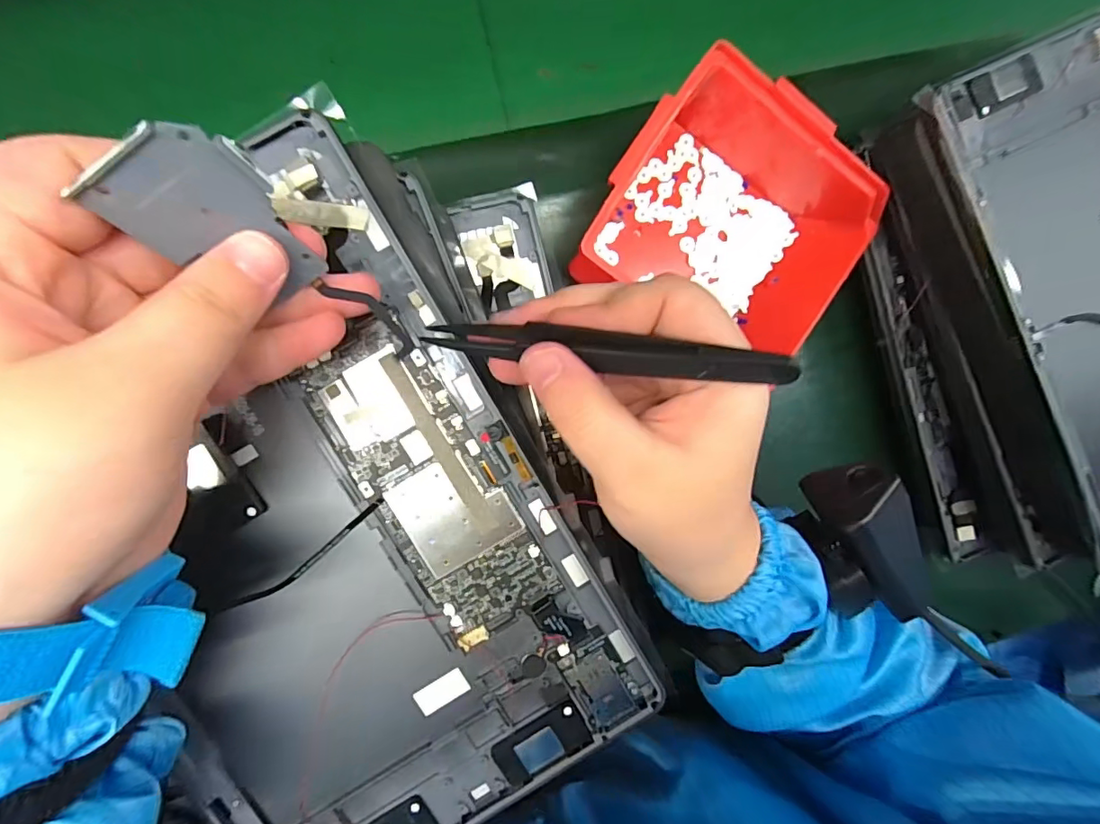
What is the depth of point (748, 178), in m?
0.245
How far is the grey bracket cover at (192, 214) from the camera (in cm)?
12.8
